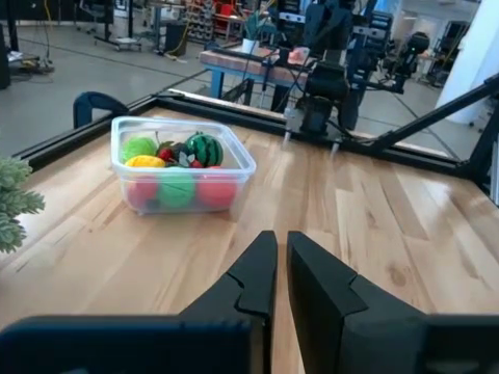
is the red ball at (215, 186) more than 0.02 meters across
Answer in JSON.
=> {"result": true}
the spot where the red ball at (215, 186) is: what camera-relative move (left/right, up/down, forward/back) gets the dark-green melon at (204, 144) there? Use m. Positive means right and up and forward. Answer in JSON.
=> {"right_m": 0.03, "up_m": -0.06, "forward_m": -0.08}
